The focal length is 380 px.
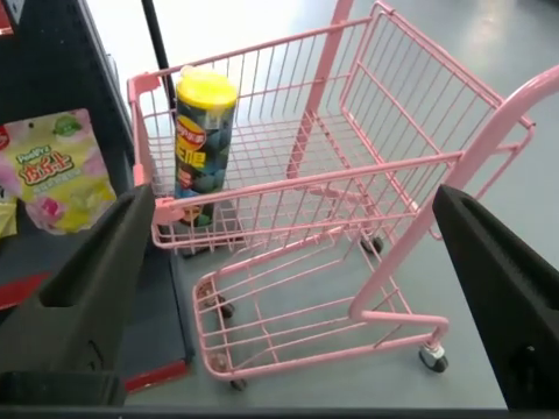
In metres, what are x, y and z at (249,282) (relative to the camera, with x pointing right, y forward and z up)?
(-0.094, 1.159, -0.221)

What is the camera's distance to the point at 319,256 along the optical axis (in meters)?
1.225

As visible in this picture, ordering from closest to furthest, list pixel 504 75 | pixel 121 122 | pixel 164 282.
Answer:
pixel 121 122 < pixel 164 282 < pixel 504 75

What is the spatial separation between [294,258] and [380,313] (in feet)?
1.641

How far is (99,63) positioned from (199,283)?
59.9 centimetres

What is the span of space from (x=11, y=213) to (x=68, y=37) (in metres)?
0.321

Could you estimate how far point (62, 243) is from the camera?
631 mm

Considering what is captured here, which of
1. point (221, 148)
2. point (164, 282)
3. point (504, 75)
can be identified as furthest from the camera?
point (504, 75)

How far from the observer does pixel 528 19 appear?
2531 millimetres

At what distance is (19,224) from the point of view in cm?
65.8

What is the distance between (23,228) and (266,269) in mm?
693

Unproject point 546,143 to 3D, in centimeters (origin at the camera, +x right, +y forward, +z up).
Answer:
(111.4, 164.5, 27.6)

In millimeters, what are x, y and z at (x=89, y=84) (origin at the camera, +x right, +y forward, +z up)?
(-356, 693, 234)

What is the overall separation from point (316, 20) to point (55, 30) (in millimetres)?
2085

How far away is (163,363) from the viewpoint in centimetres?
87.7

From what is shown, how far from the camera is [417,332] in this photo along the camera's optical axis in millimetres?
1055

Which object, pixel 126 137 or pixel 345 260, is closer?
pixel 126 137

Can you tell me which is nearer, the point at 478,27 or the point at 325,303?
the point at 325,303

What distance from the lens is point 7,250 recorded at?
2.039 feet

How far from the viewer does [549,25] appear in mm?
2481

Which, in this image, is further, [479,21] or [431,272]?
[479,21]

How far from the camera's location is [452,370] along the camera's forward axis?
1.021m

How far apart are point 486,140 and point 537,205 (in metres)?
1.228
